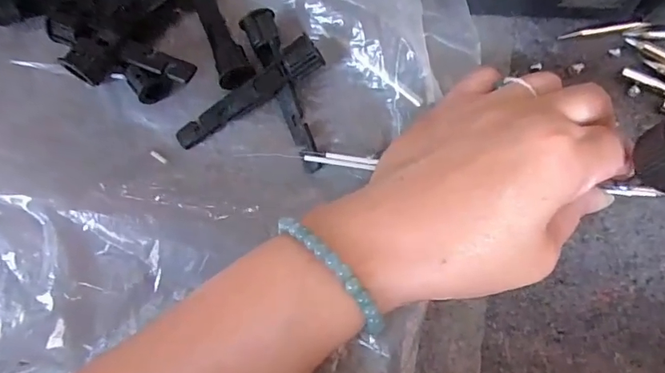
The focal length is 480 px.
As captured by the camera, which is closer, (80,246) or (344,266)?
(344,266)

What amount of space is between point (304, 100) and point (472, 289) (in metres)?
0.129

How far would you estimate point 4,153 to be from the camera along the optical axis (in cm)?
23.5

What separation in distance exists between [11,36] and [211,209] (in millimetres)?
150

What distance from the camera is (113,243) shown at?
226 millimetres

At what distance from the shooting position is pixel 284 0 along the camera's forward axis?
24.7 centimetres

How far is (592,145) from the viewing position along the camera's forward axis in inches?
6.76

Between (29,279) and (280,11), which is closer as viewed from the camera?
(29,279)

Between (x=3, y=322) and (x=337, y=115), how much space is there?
18.7 centimetres

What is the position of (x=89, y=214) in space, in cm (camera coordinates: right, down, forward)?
(-11.3, 1.3, 22.1)

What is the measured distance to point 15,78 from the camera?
25.0cm

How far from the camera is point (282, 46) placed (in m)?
0.245

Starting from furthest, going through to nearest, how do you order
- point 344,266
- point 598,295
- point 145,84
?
1. point 145,84
2. point 598,295
3. point 344,266

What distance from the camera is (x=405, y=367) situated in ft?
0.701

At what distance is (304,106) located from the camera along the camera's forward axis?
245 mm

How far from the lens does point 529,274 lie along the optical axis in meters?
0.172

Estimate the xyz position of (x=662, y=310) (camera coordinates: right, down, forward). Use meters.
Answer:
(0.145, 0.054, 0.210)

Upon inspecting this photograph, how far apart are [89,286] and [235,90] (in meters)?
0.117

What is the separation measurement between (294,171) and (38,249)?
12.3 centimetres

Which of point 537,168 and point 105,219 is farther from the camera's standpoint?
point 105,219

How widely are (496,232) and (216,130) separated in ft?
0.485

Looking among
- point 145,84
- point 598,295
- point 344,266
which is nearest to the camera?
point 344,266

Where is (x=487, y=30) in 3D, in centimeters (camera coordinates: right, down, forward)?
(7.7, -7.8, 23.7)
